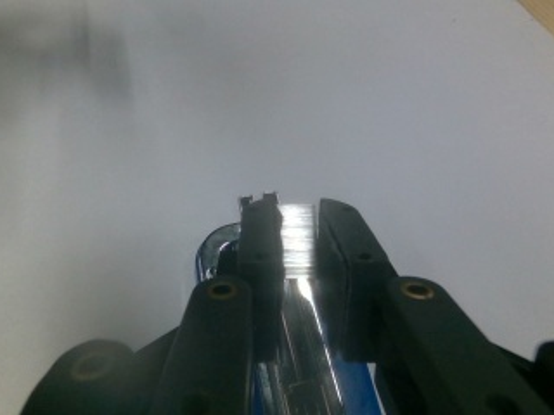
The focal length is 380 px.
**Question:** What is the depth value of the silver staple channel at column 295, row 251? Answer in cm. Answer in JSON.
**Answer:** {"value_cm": 9.3}

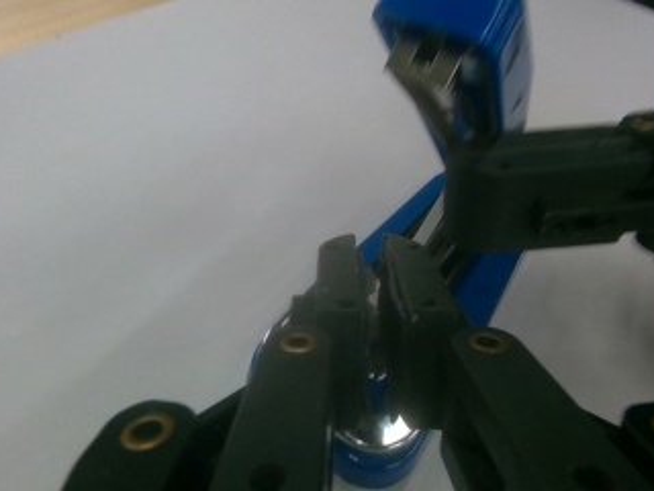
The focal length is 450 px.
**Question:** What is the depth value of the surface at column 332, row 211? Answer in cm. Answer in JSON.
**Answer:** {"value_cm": 19.0}

